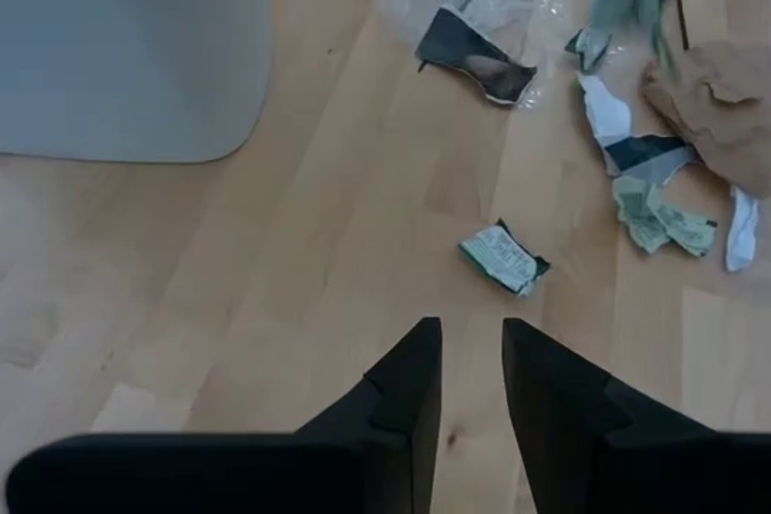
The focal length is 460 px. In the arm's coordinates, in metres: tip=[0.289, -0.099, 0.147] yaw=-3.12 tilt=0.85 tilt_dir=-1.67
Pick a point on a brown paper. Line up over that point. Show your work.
Brown paper: pixel (718, 102)
Going straight down, the gripper lands at: (416, 431)
Gap right in the image ≈ 0.229 m
Gap up in the image ≈ 0.240 m
Image right, in the arm's axes = (cos(yaw), sin(yaw)) = (cos(-3.12), sin(-3.12)) = (-1.000, -0.022)
Image up, in the arm's axes = (-sin(yaw), cos(yaw)) = (0.022, -1.000)
Move = gap right × image right + gap up × image up = 0.229 × (-1.000, -0.022) + 0.240 × (0.022, -1.000) = (-0.224, -0.245) m
Target = tip + move = (0.289, -0.099) + (-0.224, -0.245) = (0.065, -0.344) m
Distance to move = √((-0.224)² + (-0.245)²) = 0.332 m
Lined up to begin with (within 0.02 m)? 0.332 ≥ 0.02, so no
